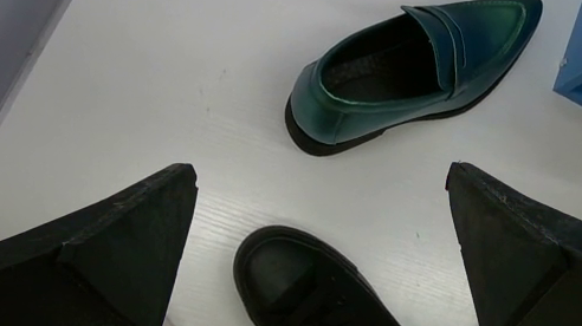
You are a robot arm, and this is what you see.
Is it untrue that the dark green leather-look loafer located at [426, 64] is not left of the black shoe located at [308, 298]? no
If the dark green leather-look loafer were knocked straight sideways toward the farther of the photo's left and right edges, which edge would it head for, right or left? left
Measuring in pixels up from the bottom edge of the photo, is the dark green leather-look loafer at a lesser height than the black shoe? no
